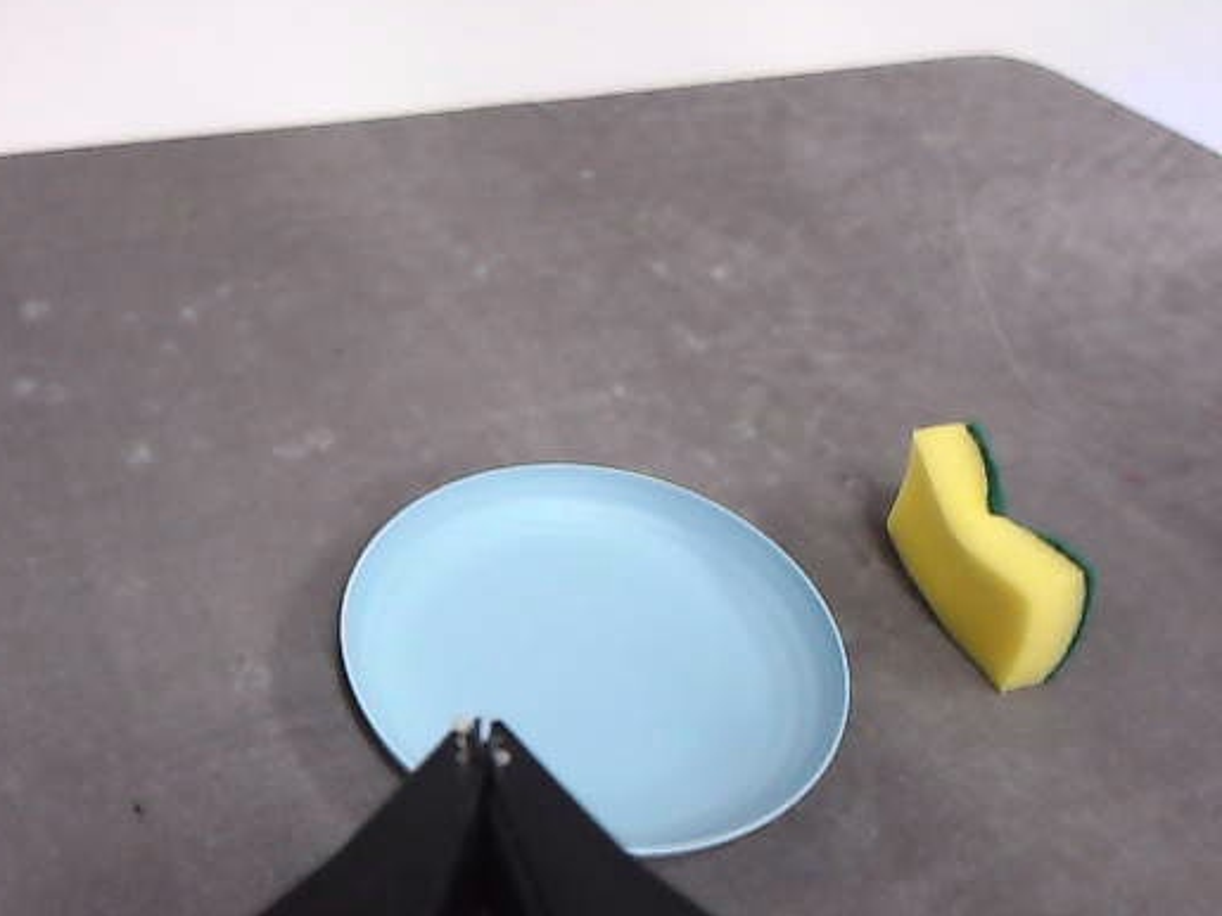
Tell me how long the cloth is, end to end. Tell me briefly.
Maybe 10.5 centimeters.
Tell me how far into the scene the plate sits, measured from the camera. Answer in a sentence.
It's roughly 44.6 centimeters from the lens.
